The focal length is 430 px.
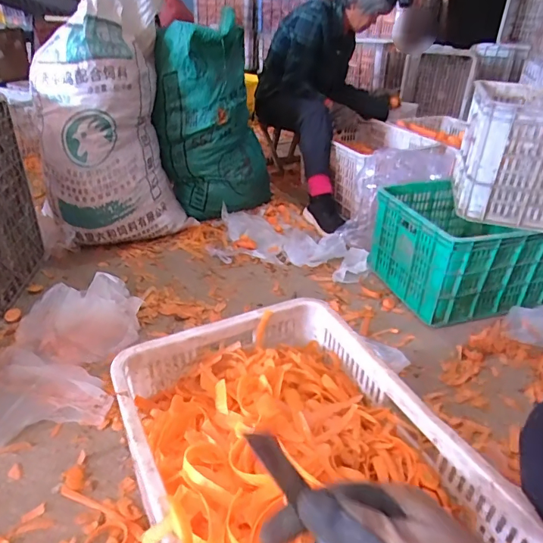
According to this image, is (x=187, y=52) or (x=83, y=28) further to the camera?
(x=187, y=52)

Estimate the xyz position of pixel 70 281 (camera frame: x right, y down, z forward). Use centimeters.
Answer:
(-57.4, 2.7, 123.6)

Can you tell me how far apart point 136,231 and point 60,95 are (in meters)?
0.45

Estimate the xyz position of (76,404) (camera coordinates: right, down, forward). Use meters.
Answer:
(-0.388, 0.262, 0.873)

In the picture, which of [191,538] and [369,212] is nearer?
[191,538]

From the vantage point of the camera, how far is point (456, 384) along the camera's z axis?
95.9cm

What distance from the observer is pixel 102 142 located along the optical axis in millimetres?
1254

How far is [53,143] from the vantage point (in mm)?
1213

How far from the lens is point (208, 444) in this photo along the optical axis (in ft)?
1.76

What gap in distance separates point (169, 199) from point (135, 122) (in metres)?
0.29

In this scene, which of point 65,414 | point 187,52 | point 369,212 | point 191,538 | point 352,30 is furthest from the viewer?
point 352,30

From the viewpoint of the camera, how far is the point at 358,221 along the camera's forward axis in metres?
1.47

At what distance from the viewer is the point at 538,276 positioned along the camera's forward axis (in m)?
1.15

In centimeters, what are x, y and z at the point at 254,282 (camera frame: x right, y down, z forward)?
(-4.9, 2.9, 127.0)

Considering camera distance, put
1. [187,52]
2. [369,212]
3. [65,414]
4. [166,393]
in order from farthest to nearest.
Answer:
1. [369,212]
2. [187,52]
3. [65,414]
4. [166,393]

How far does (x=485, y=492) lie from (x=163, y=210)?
1.20m

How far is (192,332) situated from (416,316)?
68.4cm

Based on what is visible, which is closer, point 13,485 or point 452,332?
point 13,485

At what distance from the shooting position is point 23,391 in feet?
2.91

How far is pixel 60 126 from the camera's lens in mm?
1210

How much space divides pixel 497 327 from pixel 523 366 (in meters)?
0.12

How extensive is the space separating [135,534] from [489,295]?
94.3 cm

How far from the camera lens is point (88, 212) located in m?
1.29
